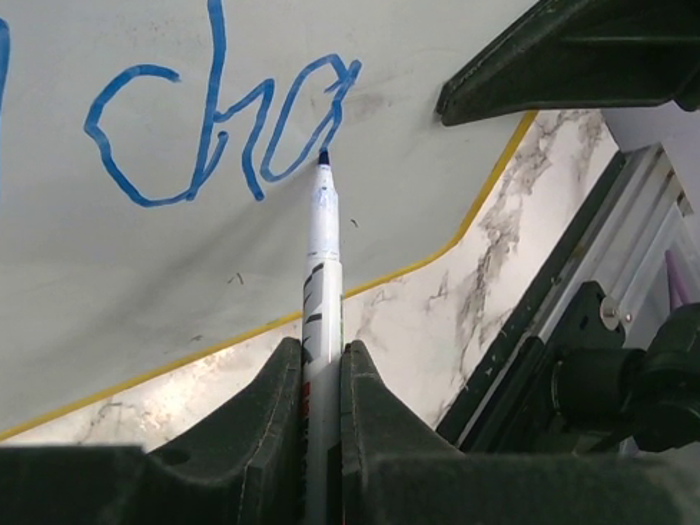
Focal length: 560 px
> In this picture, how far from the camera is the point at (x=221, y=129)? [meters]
~0.131 m
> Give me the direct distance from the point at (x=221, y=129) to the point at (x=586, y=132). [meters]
~0.475 m
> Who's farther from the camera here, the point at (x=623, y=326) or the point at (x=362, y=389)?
the point at (x=623, y=326)
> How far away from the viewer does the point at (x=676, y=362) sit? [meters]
~0.332 m
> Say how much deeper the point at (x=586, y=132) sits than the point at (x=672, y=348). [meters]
~0.178 m
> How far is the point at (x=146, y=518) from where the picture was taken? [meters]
~0.040 m
